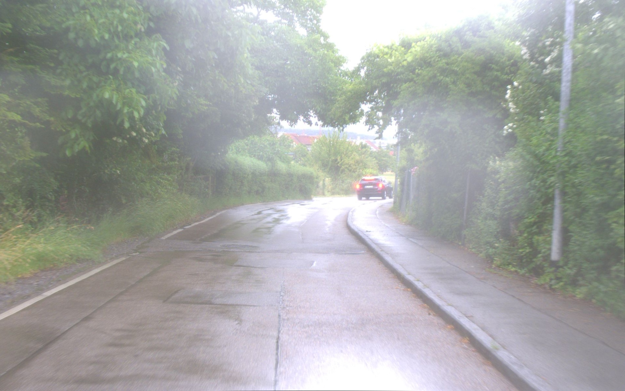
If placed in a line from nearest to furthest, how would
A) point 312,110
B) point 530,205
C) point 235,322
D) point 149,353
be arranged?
point 149,353
point 235,322
point 530,205
point 312,110

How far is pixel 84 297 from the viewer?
14.0m

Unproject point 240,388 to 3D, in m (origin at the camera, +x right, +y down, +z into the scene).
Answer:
(-0.50, 1.42, 8.09)

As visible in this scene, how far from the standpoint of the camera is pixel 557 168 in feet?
47.3

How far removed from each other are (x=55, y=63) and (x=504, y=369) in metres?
11.9

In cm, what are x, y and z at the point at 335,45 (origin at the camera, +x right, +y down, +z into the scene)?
(90, -526, 4049)

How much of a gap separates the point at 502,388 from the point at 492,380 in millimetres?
299

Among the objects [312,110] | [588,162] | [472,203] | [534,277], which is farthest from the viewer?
[312,110]

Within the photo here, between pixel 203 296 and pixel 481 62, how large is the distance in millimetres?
9287

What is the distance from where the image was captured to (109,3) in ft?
62.5

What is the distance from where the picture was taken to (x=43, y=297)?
13.7 m

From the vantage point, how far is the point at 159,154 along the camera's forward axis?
25733 millimetres

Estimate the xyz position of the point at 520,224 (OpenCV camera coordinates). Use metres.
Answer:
(3.45, 0.54, 18.30)

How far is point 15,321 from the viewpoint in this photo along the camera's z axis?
11448 millimetres

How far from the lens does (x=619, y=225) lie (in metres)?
11.7

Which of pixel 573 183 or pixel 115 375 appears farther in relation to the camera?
pixel 573 183

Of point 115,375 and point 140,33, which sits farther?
point 140,33

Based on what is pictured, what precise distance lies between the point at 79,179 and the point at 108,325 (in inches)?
431

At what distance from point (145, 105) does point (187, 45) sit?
2411 mm

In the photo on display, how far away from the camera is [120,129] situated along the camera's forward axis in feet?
65.6

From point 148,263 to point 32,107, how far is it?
11.0ft

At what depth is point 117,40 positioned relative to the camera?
18.3 meters

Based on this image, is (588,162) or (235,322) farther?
(588,162)
